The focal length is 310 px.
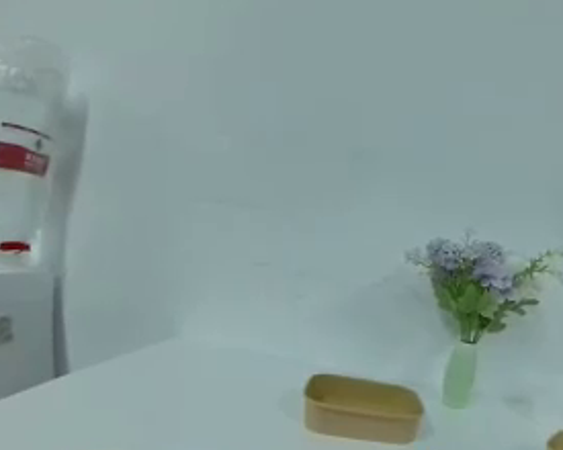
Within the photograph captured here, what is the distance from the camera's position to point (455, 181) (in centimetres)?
57.1

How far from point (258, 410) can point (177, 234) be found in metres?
0.450

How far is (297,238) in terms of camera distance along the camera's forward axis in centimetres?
65.0

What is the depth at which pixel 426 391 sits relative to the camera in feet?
1.629

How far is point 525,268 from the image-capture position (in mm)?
391

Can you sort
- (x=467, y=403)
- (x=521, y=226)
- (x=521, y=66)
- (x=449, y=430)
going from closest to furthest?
(x=449, y=430), (x=467, y=403), (x=521, y=226), (x=521, y=66)

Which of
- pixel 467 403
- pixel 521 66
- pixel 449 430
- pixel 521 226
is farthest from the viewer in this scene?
pixel 521 66

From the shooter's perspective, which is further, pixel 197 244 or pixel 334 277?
pixel 197 244

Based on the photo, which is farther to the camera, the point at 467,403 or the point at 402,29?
the point at 402,29

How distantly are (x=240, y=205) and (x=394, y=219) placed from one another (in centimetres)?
32.0

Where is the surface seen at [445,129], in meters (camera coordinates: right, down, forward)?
(0.319, -0.215, 0.594)

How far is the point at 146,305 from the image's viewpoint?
74.3 cm

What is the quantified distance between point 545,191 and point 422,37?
44.7cm

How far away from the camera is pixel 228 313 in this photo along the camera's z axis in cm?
67.5

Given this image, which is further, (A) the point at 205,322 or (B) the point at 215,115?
(B) the point at 215,115

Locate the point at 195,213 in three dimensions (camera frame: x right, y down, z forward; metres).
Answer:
(-0.186, -0.027, 0.729)

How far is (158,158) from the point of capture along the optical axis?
783mm

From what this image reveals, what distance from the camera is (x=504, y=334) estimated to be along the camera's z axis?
0.485 metres

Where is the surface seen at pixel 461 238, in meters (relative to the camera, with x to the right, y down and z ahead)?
(0.349, 0.013, 0.548)

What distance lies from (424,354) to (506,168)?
438 mm

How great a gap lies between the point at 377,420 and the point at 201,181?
60.3 centimetres

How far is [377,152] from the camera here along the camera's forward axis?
628 millimetres

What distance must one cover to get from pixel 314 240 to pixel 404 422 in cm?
39.7
